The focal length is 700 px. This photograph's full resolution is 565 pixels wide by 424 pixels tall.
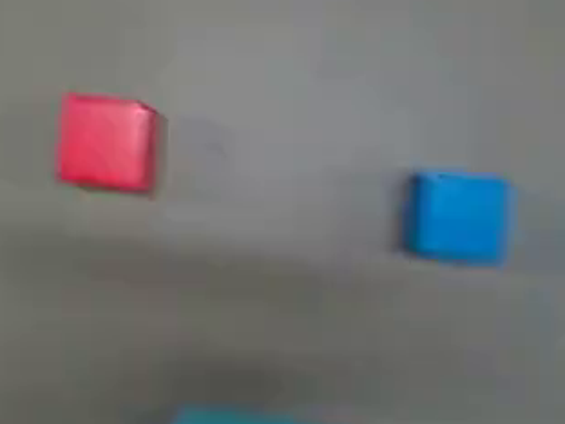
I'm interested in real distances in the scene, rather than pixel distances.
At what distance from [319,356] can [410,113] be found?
0.167 meters

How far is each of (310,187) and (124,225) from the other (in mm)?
123

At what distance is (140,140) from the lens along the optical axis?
1.317 ft

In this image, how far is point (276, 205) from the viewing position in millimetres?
455

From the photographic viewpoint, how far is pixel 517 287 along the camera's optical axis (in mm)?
464

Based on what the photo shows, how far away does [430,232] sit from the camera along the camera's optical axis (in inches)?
16.11

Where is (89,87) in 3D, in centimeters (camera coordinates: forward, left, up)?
(44.6, 12.3, 7.9)

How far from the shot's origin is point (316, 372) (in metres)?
0.460

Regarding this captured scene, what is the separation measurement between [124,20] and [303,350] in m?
0.241

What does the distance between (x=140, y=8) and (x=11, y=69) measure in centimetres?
9.1

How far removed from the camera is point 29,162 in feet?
1.465

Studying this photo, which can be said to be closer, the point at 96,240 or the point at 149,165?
the point at 149,165

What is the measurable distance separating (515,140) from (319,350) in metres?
0.184

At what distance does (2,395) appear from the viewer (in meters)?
0.451

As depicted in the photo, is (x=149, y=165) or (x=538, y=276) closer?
(x=149, y=165)

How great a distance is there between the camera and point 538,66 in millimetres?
459

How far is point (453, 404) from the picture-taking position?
0.465 metres

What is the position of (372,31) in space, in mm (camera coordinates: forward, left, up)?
(453, -55, 112)

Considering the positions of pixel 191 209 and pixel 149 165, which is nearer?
pixel 149 165

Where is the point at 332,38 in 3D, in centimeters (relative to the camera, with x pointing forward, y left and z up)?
(45.2, -3.0, 10.8)

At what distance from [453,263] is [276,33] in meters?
0.186
